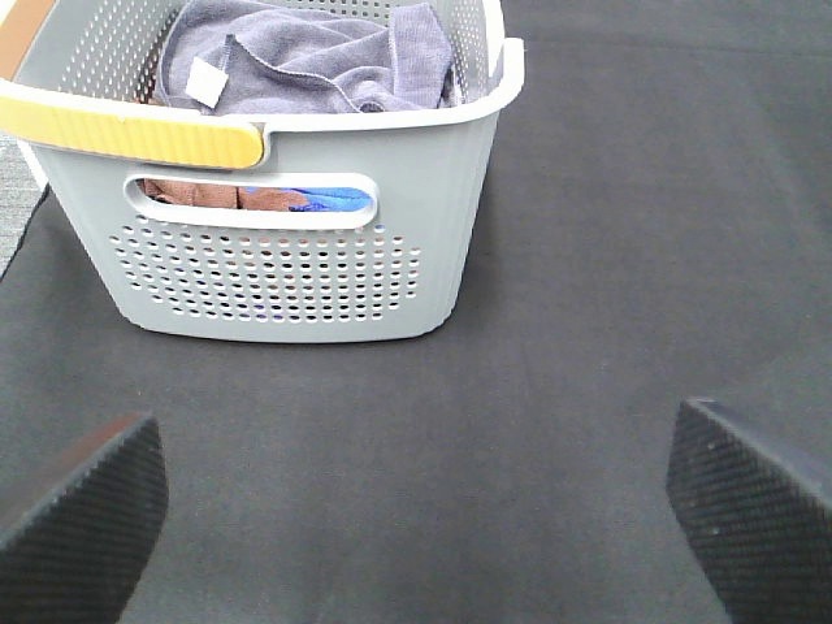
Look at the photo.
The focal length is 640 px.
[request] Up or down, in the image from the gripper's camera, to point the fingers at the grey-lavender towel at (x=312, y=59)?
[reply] up
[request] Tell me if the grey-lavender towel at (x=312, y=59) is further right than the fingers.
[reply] no
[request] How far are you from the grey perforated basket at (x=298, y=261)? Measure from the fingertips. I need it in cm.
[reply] 24.1
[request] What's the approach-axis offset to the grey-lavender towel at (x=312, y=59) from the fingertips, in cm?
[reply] 42.0
